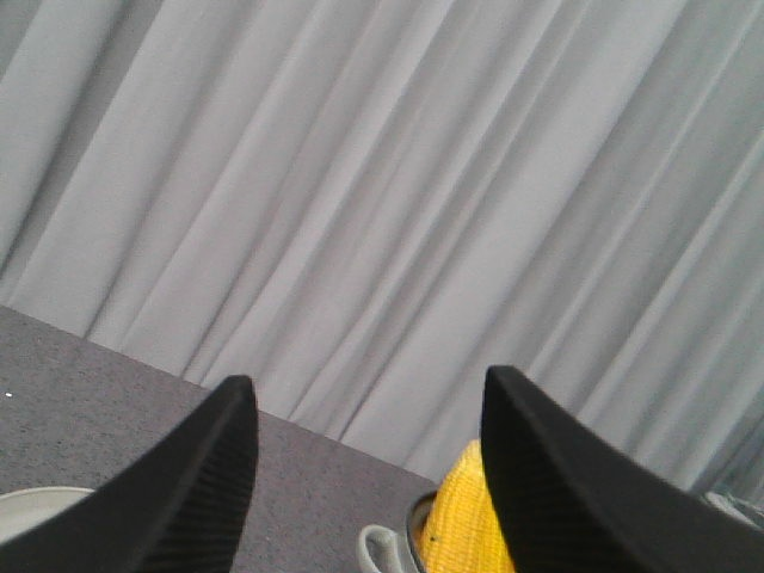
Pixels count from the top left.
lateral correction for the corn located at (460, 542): Right.
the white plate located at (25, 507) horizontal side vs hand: Left.
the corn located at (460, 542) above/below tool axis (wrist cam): Down: 29.8cm.
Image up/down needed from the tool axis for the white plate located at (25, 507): Down.
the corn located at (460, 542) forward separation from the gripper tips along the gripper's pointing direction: 24.6cm.
